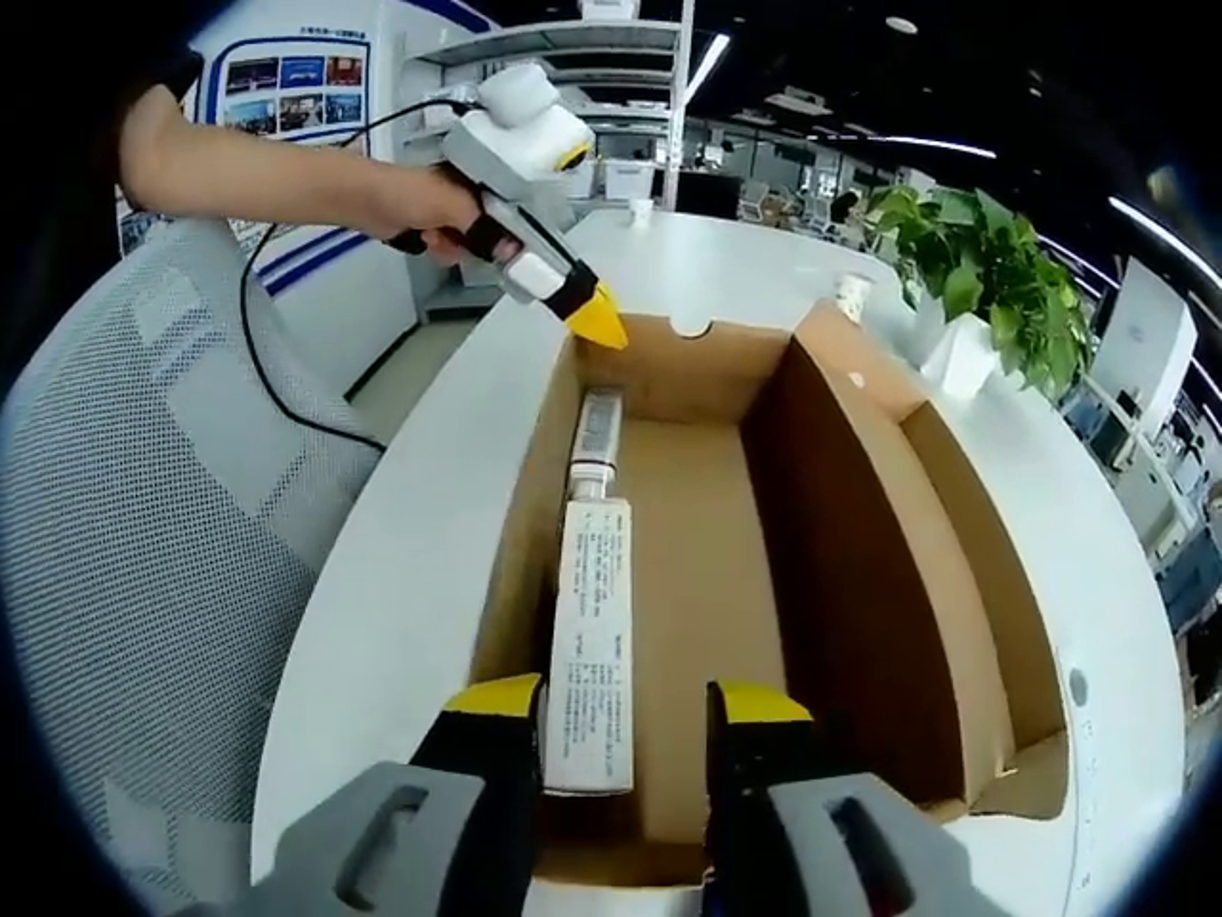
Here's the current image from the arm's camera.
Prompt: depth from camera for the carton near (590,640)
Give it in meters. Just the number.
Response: 0.131

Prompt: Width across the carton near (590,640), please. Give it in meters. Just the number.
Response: 0.026

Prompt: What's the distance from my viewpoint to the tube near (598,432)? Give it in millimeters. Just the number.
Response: 256

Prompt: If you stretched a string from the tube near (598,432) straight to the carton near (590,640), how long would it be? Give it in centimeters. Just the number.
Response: 15.4

